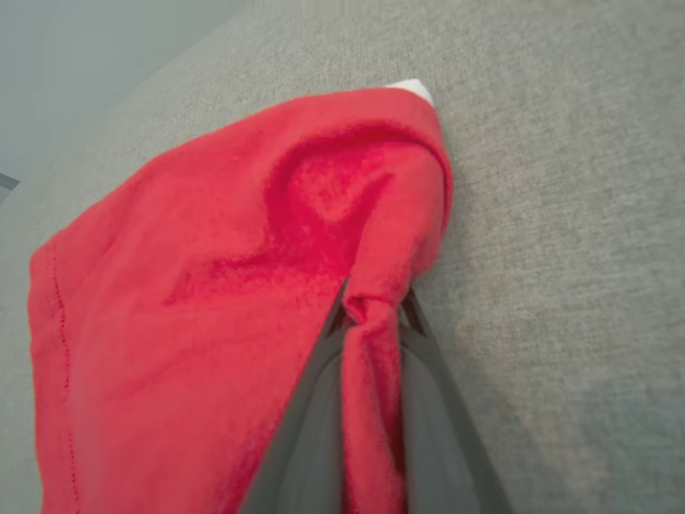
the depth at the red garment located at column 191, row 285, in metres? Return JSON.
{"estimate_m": 0.142}
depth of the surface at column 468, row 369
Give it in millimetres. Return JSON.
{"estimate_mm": 96}
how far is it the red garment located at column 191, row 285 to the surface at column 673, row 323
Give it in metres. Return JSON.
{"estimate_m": 0.152}
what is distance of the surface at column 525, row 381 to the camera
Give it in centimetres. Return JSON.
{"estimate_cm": 8.8}
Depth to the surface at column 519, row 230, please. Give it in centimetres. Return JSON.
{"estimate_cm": 9.9}
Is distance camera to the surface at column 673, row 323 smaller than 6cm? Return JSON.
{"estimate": false}
